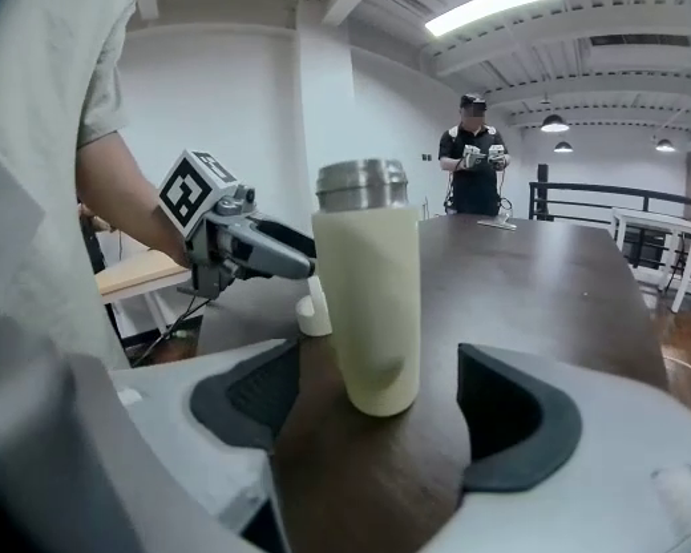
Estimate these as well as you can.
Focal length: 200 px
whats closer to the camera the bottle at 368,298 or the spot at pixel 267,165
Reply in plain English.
Of the bottle at 368,298 and the spot at pixel 267,165, nearest the camera position is the bottle at 368,298.

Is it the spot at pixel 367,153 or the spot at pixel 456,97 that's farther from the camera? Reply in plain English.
Looking at the spot at pixel 367,153 and the spot at pixel 456,97, the one further back is the spot at pixel 456,97.

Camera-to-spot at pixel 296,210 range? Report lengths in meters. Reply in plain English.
From the viewpoint of this photo, the spot at pixel 296,210 is 1.73 m away.

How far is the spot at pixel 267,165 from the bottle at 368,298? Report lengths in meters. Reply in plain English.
The straight-line distance between the spot at pixel 267,165 and the bottle at 368,298 is 1.79 m.

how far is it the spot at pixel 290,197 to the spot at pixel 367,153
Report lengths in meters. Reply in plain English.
Going straight from the spot at pixel 290,197 to the spot at pixel 367,153 covers 0.95 m.

